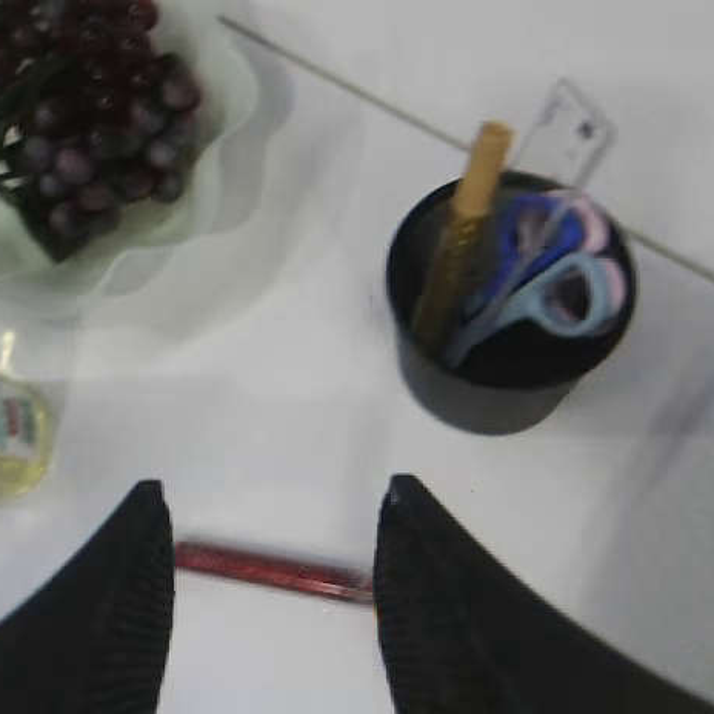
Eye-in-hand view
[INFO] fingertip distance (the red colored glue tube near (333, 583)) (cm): 23
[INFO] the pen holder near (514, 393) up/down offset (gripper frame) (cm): 5 down
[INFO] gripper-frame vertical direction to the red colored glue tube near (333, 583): down
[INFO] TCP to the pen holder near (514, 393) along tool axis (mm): 118
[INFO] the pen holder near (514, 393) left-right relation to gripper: right
